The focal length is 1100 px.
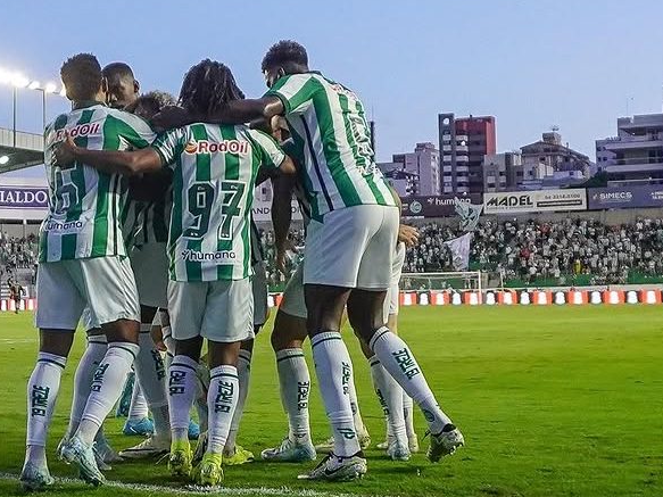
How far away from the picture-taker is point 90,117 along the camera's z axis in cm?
684

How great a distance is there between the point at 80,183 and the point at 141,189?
27.1 inches

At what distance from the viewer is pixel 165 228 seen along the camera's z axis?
8.05 m

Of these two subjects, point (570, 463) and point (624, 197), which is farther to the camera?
point (624, 197)

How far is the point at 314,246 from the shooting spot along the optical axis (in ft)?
23.3

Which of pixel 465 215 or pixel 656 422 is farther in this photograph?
pixel 465 215

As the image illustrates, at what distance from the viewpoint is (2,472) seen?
692 cm

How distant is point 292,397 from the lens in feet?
25.0

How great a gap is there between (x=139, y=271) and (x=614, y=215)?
68026mm

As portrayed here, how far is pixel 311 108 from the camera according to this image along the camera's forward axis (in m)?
7.21

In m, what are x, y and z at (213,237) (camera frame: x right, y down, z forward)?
(-0.76, -0.07, 7.02)

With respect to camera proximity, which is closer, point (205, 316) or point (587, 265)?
point (205, 316)

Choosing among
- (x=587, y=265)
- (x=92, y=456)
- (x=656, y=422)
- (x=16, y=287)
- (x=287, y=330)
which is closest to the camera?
(x=92, y=456)

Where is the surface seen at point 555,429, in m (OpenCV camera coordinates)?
(1.76, 1.42, 8.96)

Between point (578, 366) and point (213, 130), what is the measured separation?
32.7 feet

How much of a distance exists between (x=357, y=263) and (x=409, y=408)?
1697mm

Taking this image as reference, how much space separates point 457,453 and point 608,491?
5.27ft

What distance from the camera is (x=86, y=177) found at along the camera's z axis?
680 cm

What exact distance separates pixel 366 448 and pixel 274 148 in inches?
94.7

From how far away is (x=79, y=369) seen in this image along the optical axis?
7476 millimetres

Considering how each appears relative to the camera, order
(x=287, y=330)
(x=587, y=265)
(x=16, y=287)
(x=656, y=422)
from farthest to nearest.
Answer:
(x=587, y=265) > (x=16, y=287) > (x=656, y=422) > (x=287, y=330)

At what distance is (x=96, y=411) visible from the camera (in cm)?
656

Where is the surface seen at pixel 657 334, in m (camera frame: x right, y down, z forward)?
(6.84, 1.81, 24.01)
